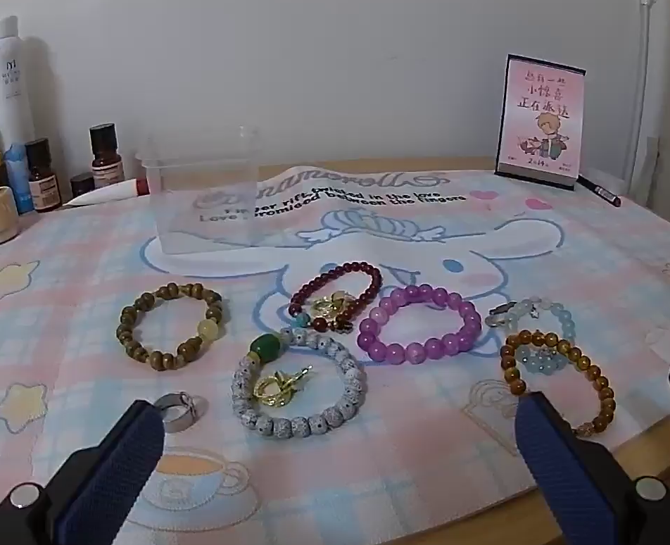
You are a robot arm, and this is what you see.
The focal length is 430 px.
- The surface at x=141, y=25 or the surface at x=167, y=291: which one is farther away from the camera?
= surface at x=141, y=25
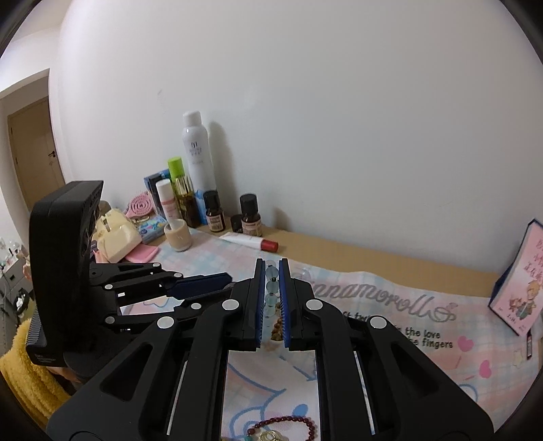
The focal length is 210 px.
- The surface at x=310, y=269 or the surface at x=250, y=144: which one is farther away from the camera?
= surface at x=250, y=144
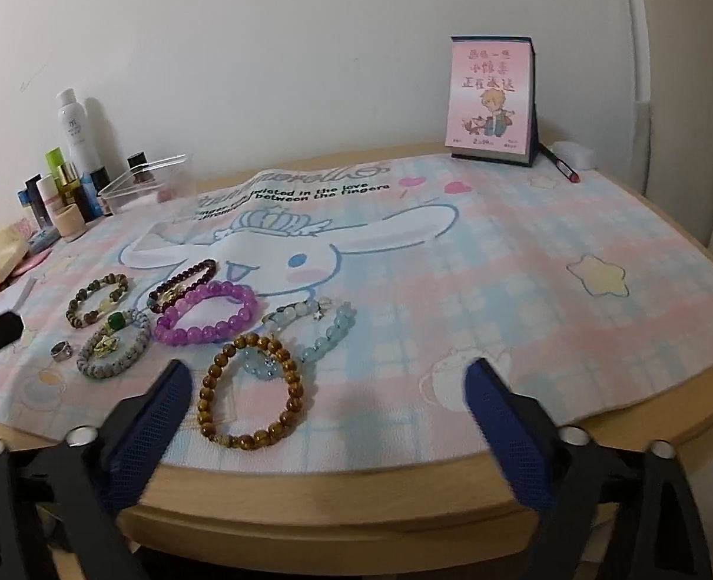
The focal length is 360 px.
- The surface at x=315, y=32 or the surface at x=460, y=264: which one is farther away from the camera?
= surface at x=315, y=32
